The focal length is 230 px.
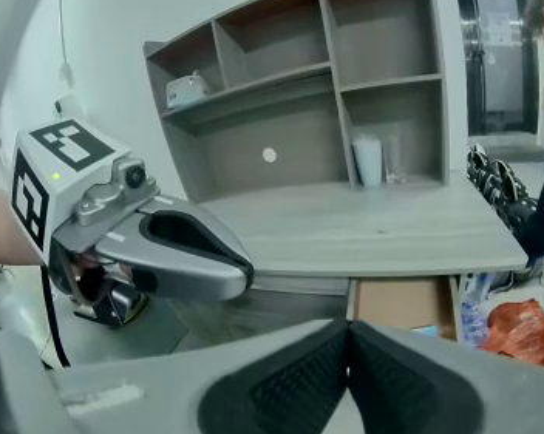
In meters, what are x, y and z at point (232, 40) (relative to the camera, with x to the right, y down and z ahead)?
(-0.152, -0.522, 0.631)

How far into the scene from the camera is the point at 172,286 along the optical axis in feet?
0.504

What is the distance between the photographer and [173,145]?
0.860 meters

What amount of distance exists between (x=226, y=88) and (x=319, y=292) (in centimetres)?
76.9

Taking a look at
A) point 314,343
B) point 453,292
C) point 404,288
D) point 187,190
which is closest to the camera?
point 314,343

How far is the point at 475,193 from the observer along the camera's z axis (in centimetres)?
39.9

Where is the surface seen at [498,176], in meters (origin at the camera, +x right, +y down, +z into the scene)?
(1.484, -0.265, 1.066)

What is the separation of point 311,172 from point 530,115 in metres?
3.534

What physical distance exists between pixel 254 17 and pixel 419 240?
0.742 meters

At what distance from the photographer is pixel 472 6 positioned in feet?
5.027

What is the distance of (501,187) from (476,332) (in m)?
1.044

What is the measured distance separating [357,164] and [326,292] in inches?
20.44

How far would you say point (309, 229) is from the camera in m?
0.502

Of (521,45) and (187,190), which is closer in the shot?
(187,190)

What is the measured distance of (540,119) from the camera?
1581mm

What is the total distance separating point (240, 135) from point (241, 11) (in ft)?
1.311

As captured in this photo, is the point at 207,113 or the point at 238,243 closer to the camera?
the point at 238,243

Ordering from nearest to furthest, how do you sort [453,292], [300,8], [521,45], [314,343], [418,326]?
[314,343]
[453,292]
[418,326]
[300,8]
[521,45]

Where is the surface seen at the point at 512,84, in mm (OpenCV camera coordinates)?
(2950, -1775, 1680)

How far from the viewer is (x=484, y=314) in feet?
1.844

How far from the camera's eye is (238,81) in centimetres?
66.8

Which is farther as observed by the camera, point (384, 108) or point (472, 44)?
point (472, 44)

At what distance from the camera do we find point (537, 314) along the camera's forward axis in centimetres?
43.2
